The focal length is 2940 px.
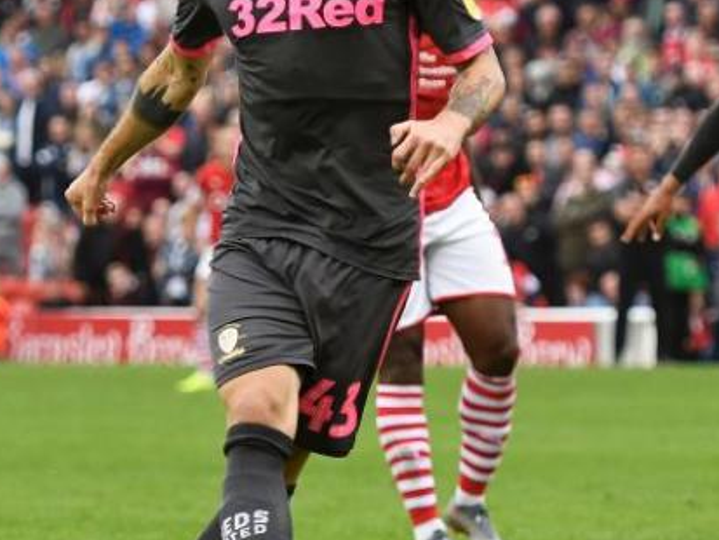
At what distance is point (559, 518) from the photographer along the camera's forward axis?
13833 mm

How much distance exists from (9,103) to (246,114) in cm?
2783

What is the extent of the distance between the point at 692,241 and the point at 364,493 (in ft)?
44.1

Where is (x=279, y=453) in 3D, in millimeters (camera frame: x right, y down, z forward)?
(-202, 465, 7479)

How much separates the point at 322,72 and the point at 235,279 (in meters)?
0.59

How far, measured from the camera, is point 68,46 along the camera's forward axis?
3794 centimetres

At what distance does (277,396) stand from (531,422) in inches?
524

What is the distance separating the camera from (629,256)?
28334mm

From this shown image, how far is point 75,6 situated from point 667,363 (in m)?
12.7

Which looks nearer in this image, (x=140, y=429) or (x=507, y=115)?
(x=140, y=429)

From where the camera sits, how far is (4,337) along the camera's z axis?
32.8m

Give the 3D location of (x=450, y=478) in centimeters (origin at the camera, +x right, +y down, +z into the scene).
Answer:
(49, 113, 1593)

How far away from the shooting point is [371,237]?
7.80 metres

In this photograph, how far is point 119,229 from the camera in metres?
32.3

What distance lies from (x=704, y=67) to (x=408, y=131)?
76.6 feet

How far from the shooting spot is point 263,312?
25.1 feet

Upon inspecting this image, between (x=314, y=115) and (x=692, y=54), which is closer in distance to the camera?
(x=314, y=115)

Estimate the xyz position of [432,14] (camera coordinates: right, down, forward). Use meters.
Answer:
(0.19, -0.67, 7.76)

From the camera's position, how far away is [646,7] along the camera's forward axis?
33.2 metres

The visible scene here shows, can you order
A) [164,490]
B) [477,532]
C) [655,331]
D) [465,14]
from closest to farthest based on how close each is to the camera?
[465,14] → [477,532] → [164,490] → [655,331]

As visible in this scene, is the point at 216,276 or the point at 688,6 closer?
the point at 216,276

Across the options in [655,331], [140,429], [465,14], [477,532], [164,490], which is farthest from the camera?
[655,331]

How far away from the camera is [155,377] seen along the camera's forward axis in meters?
27.6
